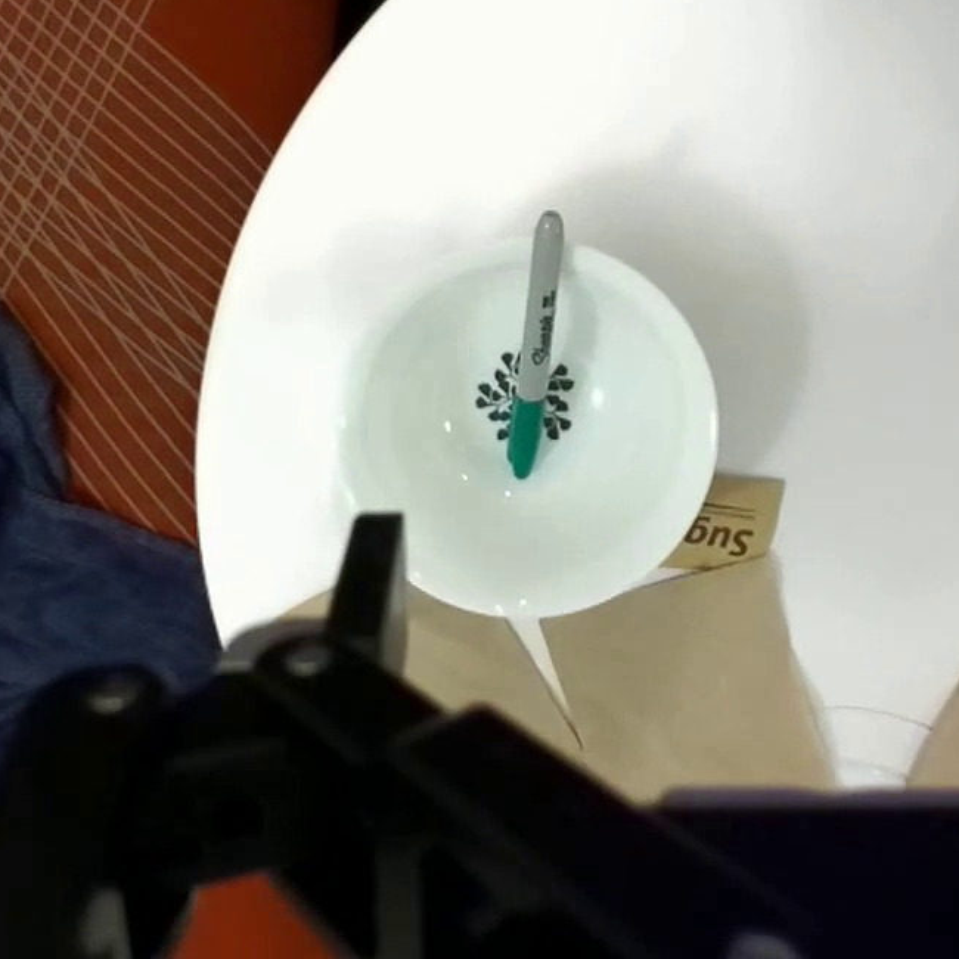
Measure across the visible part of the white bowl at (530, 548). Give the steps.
Physical span ~ 14.0 cm
Edges: (423, 291), (645, 574)
Span in the image = sqrt((645 - 423)**2 + (574 - 291)**2) = 360 px
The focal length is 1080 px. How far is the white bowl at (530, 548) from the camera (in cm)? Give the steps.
Distance from the camera = focal length * physical span / span in the image = 1080 * 14.0 / 360 = 42.0 cm
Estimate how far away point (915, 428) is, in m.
0.472
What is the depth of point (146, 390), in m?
0.751
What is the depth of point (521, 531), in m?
0.458
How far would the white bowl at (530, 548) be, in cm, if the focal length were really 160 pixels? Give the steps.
Distance from the camera = focal length * physical span / span in the image = 160 * 14.0 / 360 = 6.2 cm
